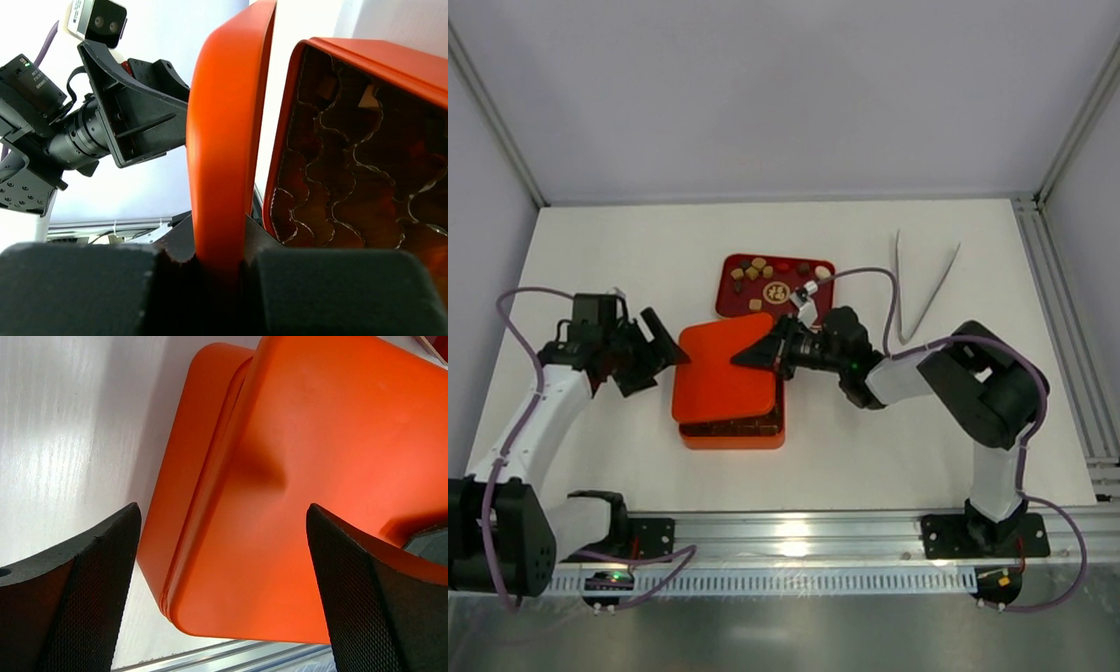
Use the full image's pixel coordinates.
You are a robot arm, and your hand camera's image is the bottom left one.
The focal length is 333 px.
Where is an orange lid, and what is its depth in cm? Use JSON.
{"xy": [340, 453], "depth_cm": 16.2}
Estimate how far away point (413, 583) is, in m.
0.063
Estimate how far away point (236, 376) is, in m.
0.169
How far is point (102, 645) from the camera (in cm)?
10.2
